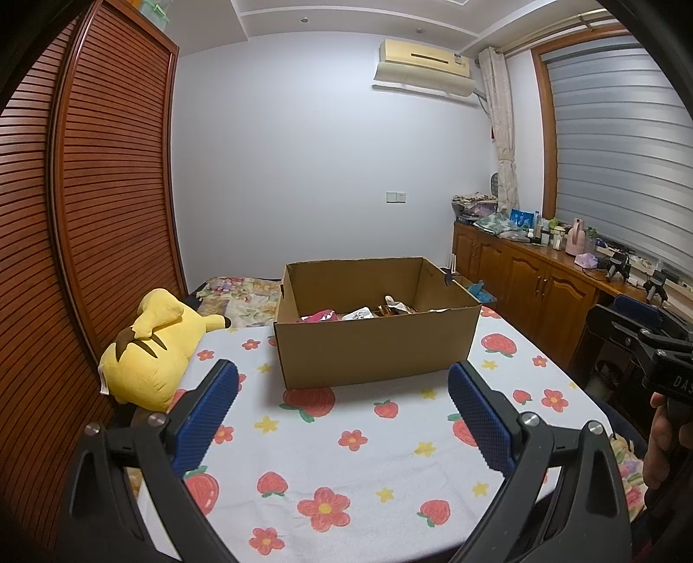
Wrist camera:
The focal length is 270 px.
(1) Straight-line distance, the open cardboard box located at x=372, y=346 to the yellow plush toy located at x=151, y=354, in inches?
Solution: Somewhere around 21.3 in.
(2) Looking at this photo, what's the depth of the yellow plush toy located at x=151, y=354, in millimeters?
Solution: I'd estimate 515 mm.
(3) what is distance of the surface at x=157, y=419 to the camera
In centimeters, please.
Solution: About 6.1 cm.
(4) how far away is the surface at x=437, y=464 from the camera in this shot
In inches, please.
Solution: I'd estimate 10.0 in.
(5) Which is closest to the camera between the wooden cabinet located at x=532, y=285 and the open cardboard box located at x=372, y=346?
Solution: The open cardboard box is closest.
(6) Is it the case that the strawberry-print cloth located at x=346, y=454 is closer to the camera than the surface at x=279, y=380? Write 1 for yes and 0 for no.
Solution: 1
